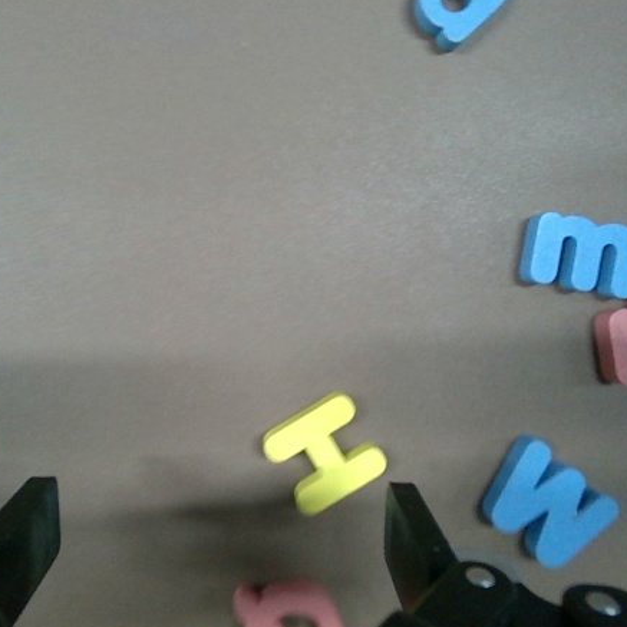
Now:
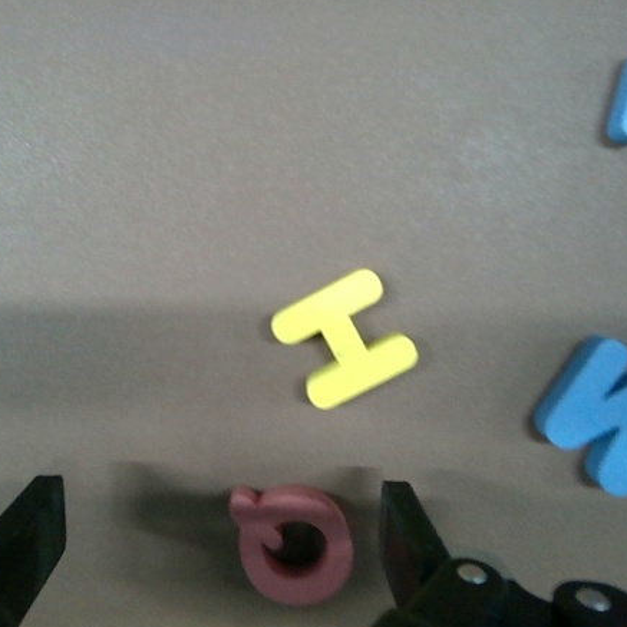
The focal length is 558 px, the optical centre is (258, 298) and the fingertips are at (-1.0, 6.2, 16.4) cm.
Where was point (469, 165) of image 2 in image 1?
[416, 303]
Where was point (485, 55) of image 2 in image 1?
[422, 215]
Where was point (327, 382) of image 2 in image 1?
[312, 491]
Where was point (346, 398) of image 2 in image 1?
[329, 503]
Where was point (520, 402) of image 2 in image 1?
[469, 495]
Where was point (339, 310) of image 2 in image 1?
[321, 430]
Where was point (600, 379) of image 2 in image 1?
[530, 472]
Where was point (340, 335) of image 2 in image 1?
[322, 450]
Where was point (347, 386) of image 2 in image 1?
[329, 493]
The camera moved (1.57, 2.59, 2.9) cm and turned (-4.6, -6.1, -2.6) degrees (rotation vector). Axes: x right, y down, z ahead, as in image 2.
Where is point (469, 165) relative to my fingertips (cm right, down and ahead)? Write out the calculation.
In image 1: (416, 303)
Lens distortion: small
Corrected for the turn = (416, 303) rotated by (4.6, 6.1, 2.6) degrees = (483, 266)
Shift in y = 266 − 165 = 101 px
Pixels from centre = 266 − 298 = -32 px
Depth = (focal length × move down − pixels from centre × move ahead) ÷ shift = (558 × 2.59 − (-32) × 2.9) ÷ 101 = (1445.22 − (-92.8)) ÷ 101 = 1538.02 ÷ 101 = 15.2 cm
Right of the camera = (x − centre x) × depth ÷ focal length = (469 − 258) × 15.2 ÷ 558 = 5.7 cm
Down from the camera = (y − centre y) × depth ÷ focal length = (165 − 298) × 15.2 ÷ 558 = -3.6 cm
Offset = (right, down, depth) − fingertips = (5.7, -3.6, 15.2) − (-1.0, 6.2, 16.4) = (6.7, -9.8, -1.2) cm
Would the fingertips close on that exact spot? no
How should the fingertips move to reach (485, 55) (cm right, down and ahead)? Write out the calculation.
In image 1: (422, 215)
Lens distortion: small
Corrected for the turn = (422, 215) rotated by (4.6, 6.1, 2.6) degrees = (497, 174)
Shift in y = 174 − 55 = 119 px
Pixels from centre = 174 − 298 = -124 px
Depth = (focal length × move down − pixels from centre × move ahead) ÷ shift = (558 × 2.59 − (-124) × 2.9) ÷ 119 = (1445.22 − (-359.6)) ÷ 119 = 1804.82 ÷ 119 = 15.2 cm
Right of the camera = (x − centre x) × depth ÷ focal length = (485 − 258) × 15.2 ÷ 558 = 6.2 cm
Down from the camera = (y − centre y) × depth ÷ focal length = (55 − 298) × 15.2 ÷ 558 = -6.6 cm
Offset = (right, down, depth) − fingertips = (6.2, -6.6, 15.2) − (-1.0, 6.2, 16.4) = (7.2, -12.8, -1.2) cm
Would the fingertips close on that exact spot? no
